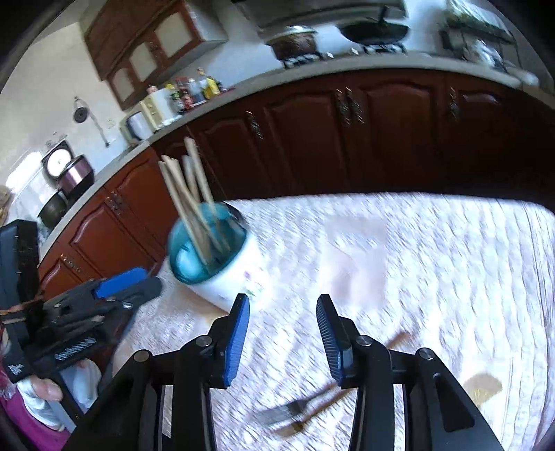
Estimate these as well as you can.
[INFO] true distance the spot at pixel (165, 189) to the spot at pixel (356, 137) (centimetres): 119.6
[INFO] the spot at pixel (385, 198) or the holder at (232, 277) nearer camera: holder at (232, 277)
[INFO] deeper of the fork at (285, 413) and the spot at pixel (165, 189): spot at pixel (165, 189)
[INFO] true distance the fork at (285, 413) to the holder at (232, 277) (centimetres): 17.8
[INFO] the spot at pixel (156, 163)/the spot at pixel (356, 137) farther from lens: spot at pixel (156, 163)
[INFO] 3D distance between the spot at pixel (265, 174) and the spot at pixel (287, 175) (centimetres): 11.9
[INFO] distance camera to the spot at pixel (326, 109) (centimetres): 69.3
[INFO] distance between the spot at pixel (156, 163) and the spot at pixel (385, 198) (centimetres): 138.2
